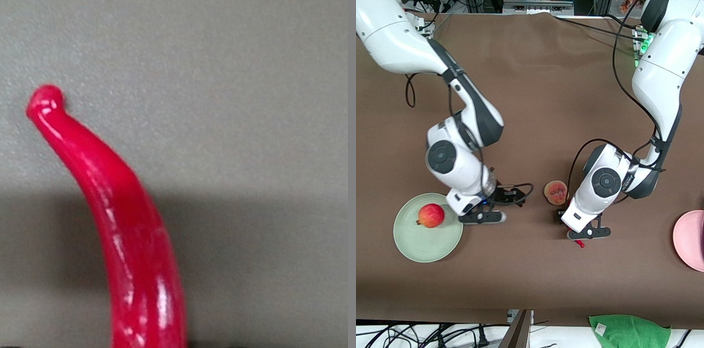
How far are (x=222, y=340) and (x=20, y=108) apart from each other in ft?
0.323

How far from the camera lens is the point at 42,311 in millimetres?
144

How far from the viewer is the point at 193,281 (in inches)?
6.02

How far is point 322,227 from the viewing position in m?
0.160

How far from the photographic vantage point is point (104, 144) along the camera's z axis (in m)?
0.140

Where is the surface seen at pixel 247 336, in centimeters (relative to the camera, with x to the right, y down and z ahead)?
(2.4, 5.4, 15.6)

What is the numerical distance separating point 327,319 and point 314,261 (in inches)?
0.80

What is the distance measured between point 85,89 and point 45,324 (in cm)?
7.4

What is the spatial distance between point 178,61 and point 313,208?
6.6 centimetres

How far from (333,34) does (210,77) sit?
0.045 m

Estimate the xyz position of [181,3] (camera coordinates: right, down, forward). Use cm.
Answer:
(0.2, -5.4, 15.2)

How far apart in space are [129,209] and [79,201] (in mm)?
21

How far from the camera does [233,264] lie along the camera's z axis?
0.155 meters

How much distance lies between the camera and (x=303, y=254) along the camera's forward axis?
159 mm

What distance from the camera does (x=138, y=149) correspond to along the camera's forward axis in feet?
0.492

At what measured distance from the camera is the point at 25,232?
14.4 cm

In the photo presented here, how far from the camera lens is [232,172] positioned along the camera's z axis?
15.5 centimetres

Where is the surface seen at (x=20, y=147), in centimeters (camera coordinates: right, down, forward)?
(-4.7, -0.8, 14.4)
